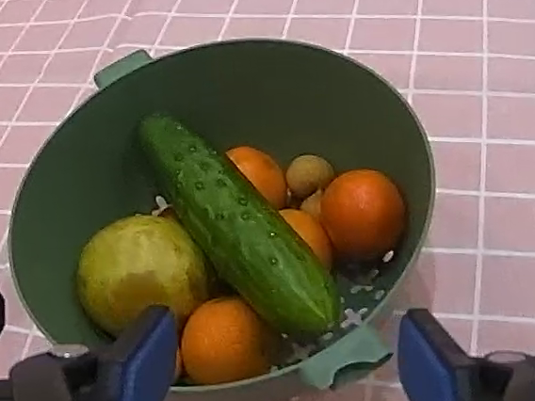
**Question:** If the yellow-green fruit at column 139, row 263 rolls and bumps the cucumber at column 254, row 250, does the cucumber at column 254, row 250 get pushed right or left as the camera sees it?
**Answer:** right

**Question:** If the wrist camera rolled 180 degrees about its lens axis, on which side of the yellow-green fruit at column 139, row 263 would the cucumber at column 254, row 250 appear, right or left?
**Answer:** left

